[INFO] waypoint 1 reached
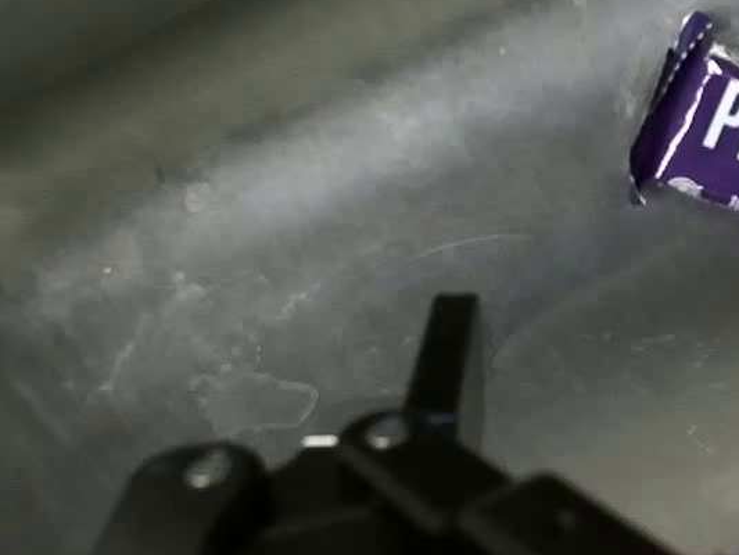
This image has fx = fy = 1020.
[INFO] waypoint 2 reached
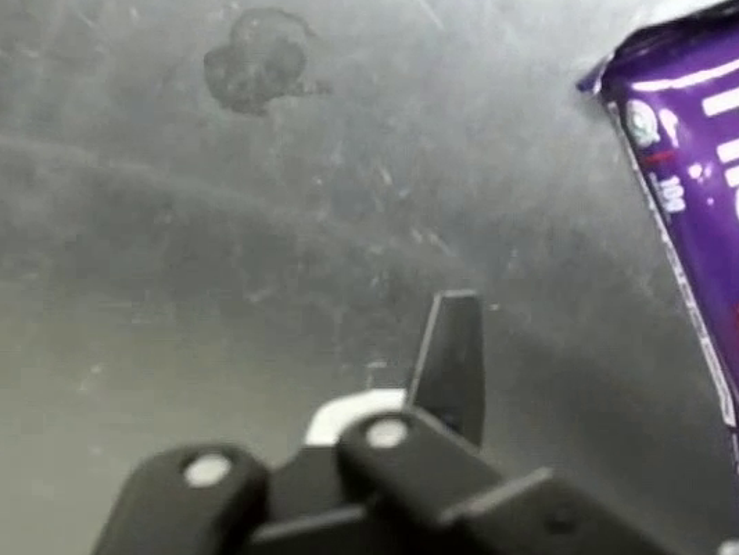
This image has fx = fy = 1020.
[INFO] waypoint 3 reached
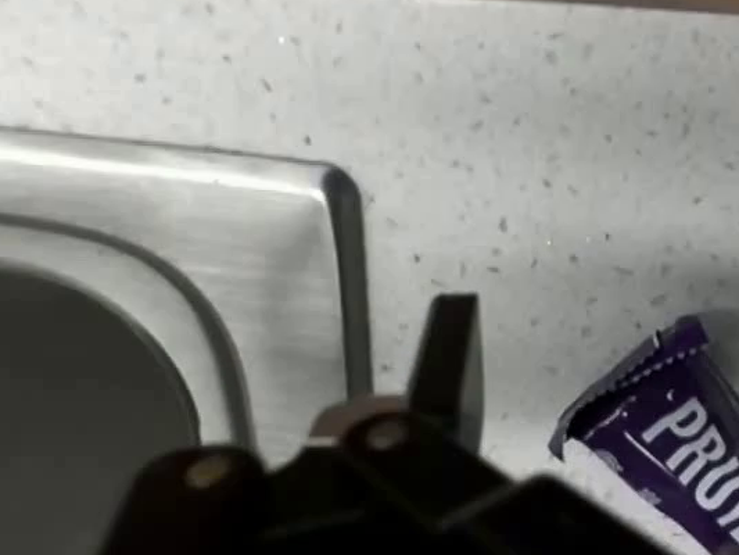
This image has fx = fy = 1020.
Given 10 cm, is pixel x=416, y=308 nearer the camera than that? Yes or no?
no

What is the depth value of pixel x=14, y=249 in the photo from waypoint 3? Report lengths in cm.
Pixel x=14, y=249 in the photo from waypoint 3 has a depth from the camera of 27 cm.

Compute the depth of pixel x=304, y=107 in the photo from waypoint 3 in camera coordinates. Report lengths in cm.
Seen from the camera, pixel x=304, y=107 in the photo from waypoint 3 lies at a depth of 26 cm.

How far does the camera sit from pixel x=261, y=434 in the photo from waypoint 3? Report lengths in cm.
In camera coordinates, pixel x=261, y=434 in the photo from waypoint 3 has a depth of 29 cm.

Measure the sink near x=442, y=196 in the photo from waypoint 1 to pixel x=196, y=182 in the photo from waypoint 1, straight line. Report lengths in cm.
Taking depth into account, the sink near x=442, y=196 in the photo from waypoint 1 and pixel x=196, y=182 in the photo from waypoint 1 are 7 cm apart.

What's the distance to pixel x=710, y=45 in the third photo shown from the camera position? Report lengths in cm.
The z-distance from the camera to pixel x=710, y=45 in the third photo shown is 23 cm.

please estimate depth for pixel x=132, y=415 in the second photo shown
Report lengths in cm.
The camera sees pixel x=132, y=415 in the second photo shown at a depth of 24 cm.

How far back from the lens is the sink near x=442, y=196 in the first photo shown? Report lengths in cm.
Looking through the camera, the sink near x=442, y=196 in the first photo shown is about 28 cm away.

